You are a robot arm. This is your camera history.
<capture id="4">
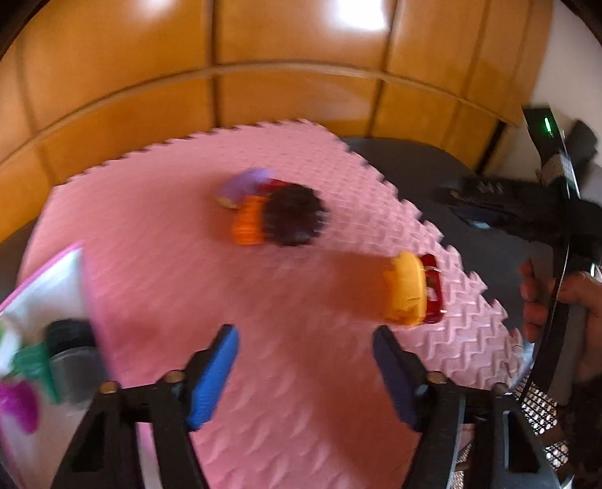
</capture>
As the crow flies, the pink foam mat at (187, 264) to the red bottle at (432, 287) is 22.7 cm.
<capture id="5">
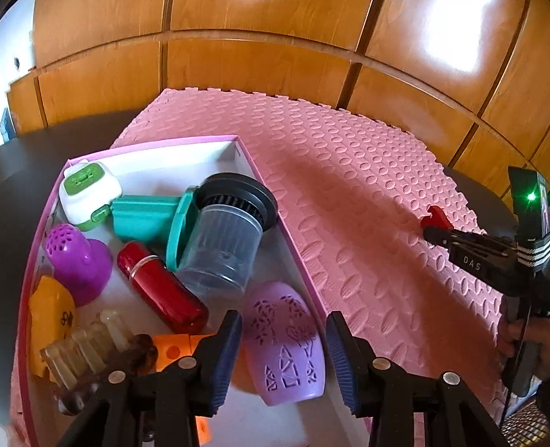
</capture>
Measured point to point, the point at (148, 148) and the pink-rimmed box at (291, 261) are 18.0 cm apart.
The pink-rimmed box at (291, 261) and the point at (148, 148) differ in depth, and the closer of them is the pink-rimmed box at (291, 261).
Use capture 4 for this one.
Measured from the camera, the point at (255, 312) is 18.7 cm away.
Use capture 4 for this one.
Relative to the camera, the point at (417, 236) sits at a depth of 27.0 cm.
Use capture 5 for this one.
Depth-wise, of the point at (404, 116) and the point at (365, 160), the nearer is the point at (365, 160).
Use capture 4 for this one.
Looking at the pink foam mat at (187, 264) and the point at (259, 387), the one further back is the pink foam mat at (187, 264).
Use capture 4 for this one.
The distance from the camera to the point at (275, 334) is 17.6 cm.
